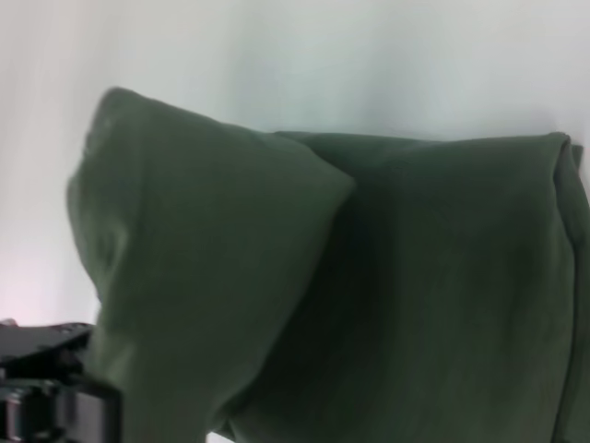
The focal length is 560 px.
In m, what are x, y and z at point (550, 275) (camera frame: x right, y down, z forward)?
(0.124, 0.026, 0.279)

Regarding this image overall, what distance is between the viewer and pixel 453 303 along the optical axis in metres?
0.29

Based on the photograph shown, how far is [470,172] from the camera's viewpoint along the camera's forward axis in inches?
12.19

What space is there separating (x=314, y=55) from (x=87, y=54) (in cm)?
32.4

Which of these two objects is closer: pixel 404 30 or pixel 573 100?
pixel 573 100

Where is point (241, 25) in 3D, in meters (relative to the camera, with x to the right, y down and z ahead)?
(-0.048, -0.159, 0.453)

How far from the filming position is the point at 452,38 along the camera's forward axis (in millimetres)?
336

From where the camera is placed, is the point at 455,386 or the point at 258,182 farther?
the point at 455,386

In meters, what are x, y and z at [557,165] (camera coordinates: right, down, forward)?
(0.129, -0.029, 0.283)

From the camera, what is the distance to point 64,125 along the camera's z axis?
0.62 m

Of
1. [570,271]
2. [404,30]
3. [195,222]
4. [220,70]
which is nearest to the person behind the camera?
[195,222]

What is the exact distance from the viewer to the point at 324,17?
0.40 m

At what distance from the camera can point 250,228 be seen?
0.768 ft

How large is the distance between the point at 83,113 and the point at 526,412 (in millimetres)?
514

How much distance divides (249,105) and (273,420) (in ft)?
0.78

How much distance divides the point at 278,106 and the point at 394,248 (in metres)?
0.17

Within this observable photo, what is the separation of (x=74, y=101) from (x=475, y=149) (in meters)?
0.47

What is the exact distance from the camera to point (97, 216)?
207 mm

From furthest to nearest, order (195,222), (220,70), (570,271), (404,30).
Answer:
(220,70)
(404,30)
(570,271)
(195,222)

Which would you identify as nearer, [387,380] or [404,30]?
[387,380]

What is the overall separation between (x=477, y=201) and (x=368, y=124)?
95 mm

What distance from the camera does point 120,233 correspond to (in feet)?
0.67

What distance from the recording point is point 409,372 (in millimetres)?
282
